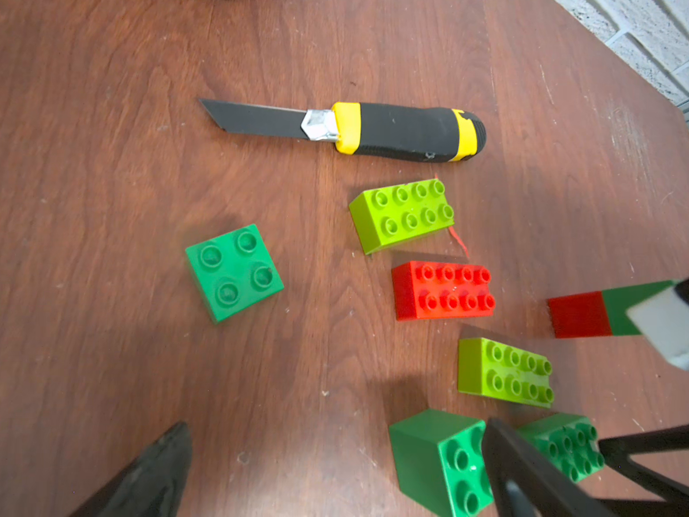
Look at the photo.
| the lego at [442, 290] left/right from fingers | 6.1 centimetres right |
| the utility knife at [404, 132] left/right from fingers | 4.3 centimetres right |
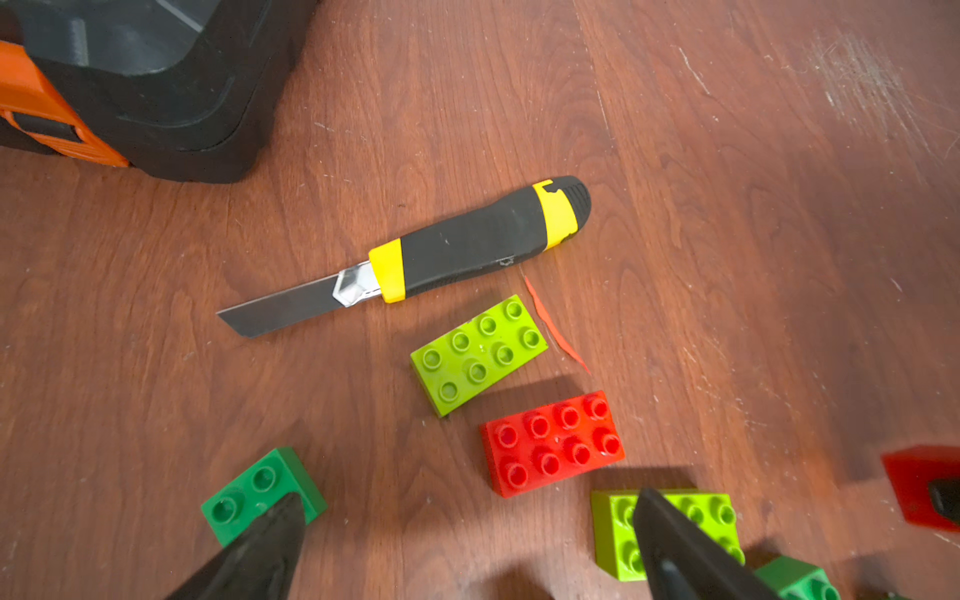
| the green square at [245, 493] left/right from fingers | 9.0 centimetres left |
